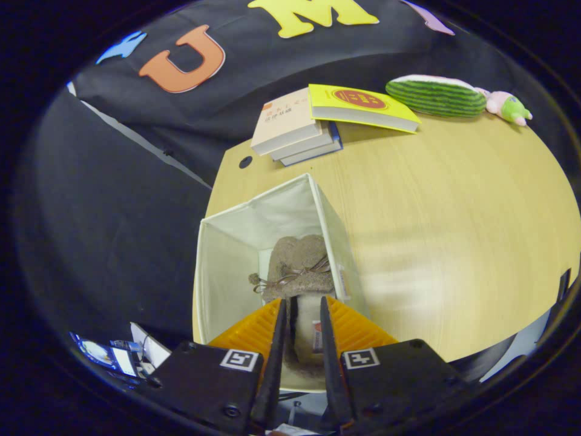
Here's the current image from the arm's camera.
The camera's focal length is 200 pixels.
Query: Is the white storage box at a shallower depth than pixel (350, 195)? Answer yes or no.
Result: yes
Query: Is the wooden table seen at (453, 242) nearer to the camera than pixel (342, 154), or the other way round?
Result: The wooden table seen at (453, 242) is nearer.
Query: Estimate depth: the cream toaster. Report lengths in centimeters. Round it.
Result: I can't spot any cream toaster.
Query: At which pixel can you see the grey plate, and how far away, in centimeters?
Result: I can't see the grey plate here.
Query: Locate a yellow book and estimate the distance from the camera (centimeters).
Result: (362, 106), 36 cm
